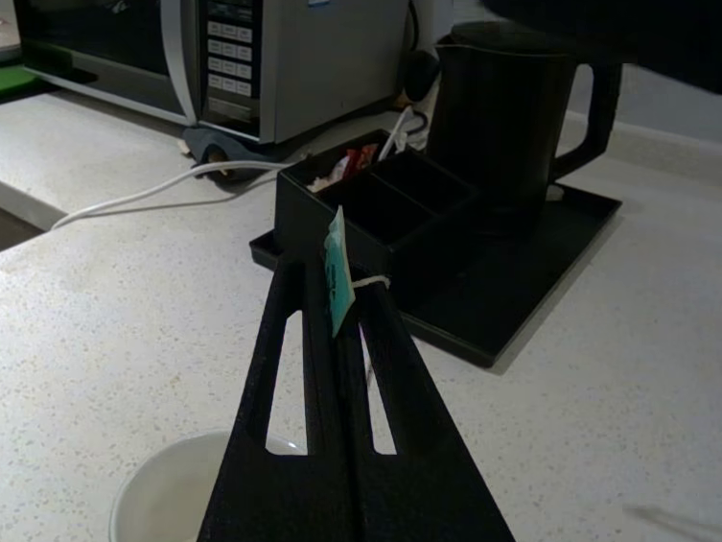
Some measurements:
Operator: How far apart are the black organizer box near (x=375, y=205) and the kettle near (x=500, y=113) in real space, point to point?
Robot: 5.8 inches
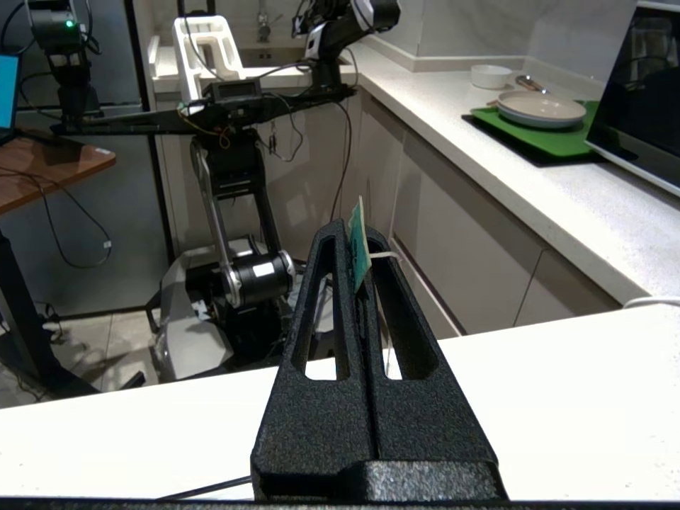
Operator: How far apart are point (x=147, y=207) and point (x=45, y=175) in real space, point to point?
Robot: 27.3 inches
